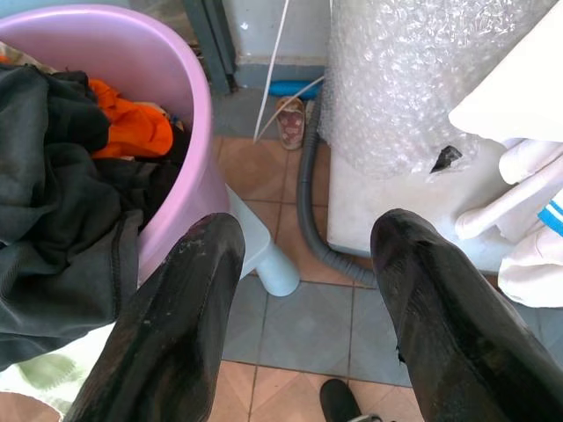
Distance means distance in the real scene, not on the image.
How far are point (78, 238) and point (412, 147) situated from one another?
27.5 cm

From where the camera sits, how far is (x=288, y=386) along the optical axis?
2.477 ft

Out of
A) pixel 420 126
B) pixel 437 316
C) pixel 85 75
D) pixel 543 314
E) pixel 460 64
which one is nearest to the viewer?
pixel 437 316

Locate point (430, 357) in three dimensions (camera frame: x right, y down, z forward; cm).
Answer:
(2.8, 2.8, 6.8)

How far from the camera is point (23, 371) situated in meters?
0.264

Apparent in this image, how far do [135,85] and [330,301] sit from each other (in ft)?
1.972

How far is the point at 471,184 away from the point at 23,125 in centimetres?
43.1

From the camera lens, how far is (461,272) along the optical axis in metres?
0.067

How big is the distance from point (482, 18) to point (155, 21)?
11.18 inches

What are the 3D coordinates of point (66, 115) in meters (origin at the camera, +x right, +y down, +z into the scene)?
(-0.164, -0.072, 0.267)

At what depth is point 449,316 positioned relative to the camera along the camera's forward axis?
2.41 inches

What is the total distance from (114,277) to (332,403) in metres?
0.608

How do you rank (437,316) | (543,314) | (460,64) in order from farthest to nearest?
(543,314) > (460,64) > (437,316)

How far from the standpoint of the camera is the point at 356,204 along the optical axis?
550 millimetres

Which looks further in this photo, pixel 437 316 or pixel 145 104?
pixel 145 104

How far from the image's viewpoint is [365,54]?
267 millimetres

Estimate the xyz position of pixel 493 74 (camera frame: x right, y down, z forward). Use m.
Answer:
(0.134, -0.088, 0.229)

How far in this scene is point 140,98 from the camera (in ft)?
1.421

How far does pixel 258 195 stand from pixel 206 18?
44.6 cm

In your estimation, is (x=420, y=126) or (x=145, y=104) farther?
(x=145, y=104)

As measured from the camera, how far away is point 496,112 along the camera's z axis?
0.239 meters

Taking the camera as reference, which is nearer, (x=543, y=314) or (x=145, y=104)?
(x=145, y=104)

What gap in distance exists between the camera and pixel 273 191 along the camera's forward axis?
92.8 centimetres
